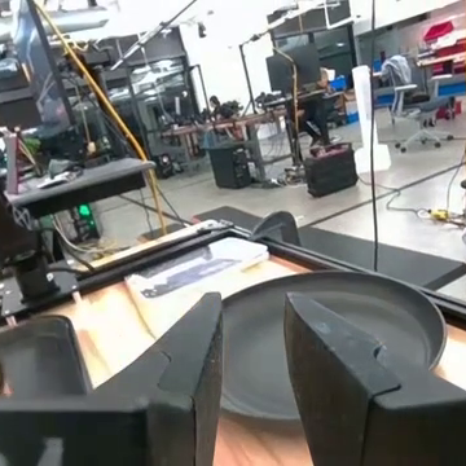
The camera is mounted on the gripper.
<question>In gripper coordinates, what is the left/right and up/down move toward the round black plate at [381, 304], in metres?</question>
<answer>Shift 0.174 metres to the right and 0.186 metres down.</answer>
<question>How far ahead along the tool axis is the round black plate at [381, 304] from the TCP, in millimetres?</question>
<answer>That'd be 321 millimetres.</answer>
